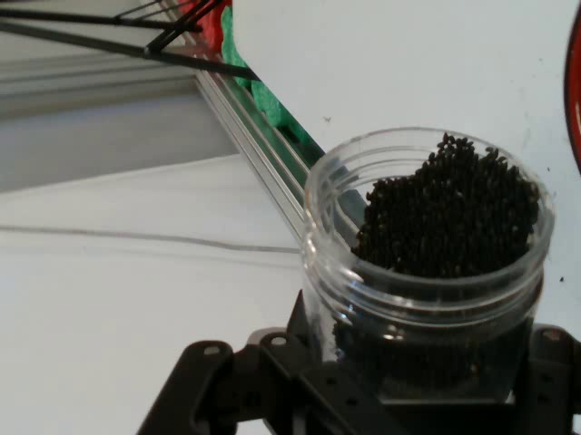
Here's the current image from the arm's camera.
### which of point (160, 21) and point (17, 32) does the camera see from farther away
Point (160, 21)

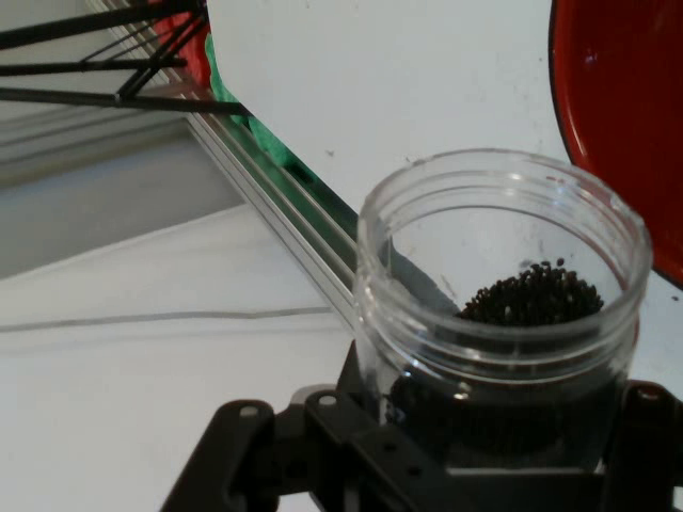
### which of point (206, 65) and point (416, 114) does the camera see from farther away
Point (206, 65)

